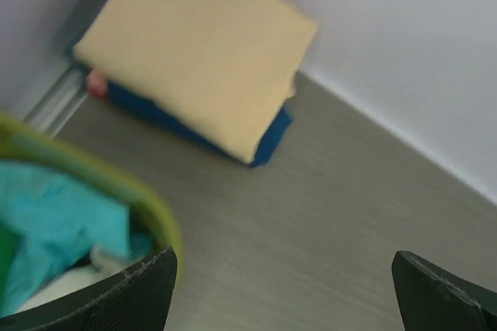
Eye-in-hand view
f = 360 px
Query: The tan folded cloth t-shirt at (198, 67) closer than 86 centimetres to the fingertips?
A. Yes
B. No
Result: A. Yes
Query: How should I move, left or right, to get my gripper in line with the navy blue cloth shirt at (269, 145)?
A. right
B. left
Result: B. left
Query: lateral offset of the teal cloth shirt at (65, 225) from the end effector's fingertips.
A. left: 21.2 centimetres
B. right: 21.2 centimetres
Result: A. left: 21.2 centimetres
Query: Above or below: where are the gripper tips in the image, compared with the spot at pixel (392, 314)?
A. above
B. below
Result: A. above
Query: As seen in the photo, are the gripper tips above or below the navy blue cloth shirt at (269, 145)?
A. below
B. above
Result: A. below
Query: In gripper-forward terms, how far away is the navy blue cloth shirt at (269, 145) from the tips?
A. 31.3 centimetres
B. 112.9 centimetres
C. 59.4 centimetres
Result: A. 31.3 centimetres
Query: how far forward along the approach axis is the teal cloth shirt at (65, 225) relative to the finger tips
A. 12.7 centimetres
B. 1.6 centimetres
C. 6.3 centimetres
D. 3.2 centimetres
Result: A. 12.7 centimetres
